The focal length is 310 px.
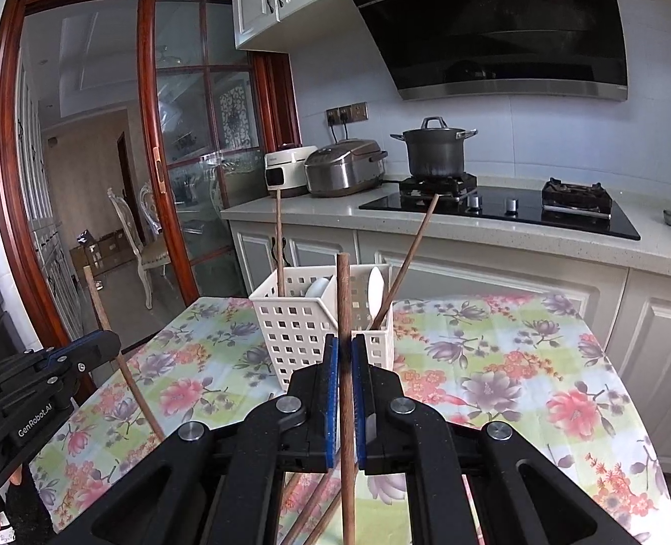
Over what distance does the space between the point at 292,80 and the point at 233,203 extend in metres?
0.79

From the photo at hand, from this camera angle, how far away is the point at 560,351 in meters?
0.36

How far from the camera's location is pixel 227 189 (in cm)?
157.5

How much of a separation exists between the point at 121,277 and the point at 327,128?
142.87 inches

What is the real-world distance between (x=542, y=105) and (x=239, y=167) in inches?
59.34

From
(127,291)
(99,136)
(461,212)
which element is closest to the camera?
(461,212)

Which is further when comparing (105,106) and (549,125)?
(105,106)

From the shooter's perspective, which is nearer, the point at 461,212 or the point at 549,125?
the point at 461,212

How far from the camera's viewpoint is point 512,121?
3.052 feet

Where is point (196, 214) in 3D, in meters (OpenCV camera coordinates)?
(-0.715, -0.297, 1.462)

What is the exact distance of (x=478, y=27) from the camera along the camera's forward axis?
0.69 m

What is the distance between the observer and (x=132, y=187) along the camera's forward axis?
4375mm

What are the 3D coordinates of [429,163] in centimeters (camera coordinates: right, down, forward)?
(28.8, -33.5, 88.4)

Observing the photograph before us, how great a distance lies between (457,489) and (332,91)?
65.84 inches

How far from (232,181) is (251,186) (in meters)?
0.14

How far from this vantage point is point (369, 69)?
1222 mm

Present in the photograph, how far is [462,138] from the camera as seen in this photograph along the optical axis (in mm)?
838

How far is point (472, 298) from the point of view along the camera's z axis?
54.1 cm

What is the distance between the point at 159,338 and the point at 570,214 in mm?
1019

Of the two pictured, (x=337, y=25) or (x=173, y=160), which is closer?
(x=337, y=25)

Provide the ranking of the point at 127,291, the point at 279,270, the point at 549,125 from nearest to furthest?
the point at 279,270 → the point at 549,125 → the point at 127,291

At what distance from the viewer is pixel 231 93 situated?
1.43m

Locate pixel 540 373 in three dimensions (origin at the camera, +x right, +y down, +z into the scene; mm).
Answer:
(273, 136, 332)
